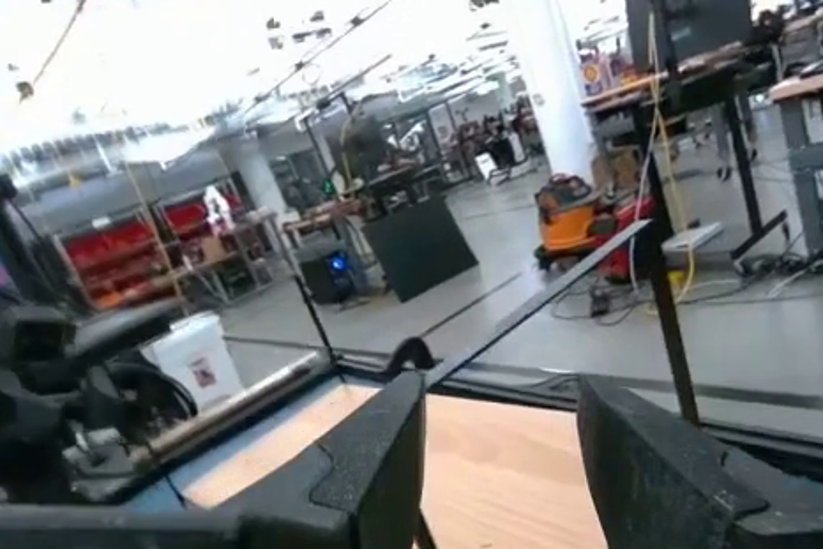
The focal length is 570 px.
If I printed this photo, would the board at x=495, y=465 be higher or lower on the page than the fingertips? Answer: In the photo, the board at x=495, y=465 appears lower than the fingertips.
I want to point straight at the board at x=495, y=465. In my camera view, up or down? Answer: Down in the wrist-cam view.
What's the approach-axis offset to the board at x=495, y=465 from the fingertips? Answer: Approx. 9.3 in.
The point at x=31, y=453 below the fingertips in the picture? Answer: Yes.
